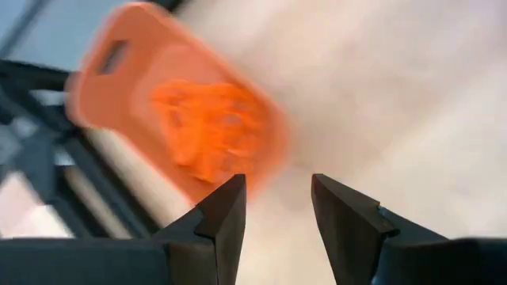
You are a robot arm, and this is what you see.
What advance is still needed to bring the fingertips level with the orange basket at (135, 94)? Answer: Something like 13.5 cm.
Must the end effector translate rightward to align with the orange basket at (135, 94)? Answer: no
